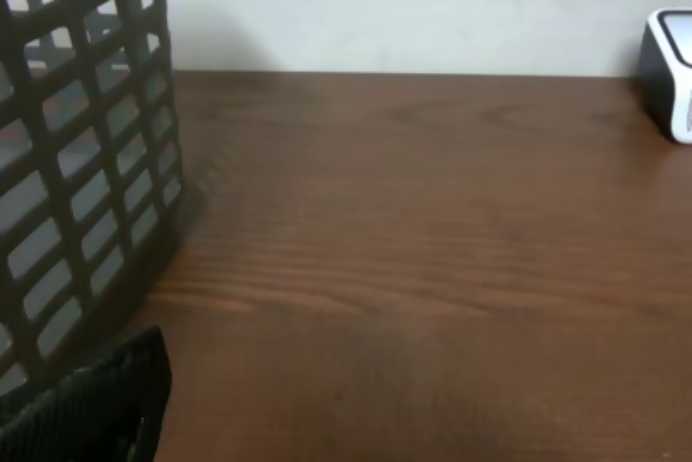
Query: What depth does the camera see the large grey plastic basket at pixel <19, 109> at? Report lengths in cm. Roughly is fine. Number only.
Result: 20
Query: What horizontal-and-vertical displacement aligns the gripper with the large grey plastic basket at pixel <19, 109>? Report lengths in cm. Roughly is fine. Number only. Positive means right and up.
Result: -15, 0
